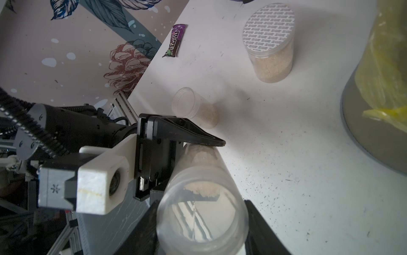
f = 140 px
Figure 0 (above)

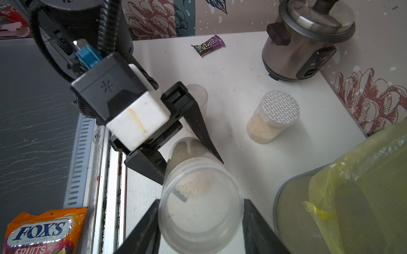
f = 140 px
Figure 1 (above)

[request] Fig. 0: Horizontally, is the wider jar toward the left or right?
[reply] Right.
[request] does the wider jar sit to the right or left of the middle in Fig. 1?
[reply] Right.
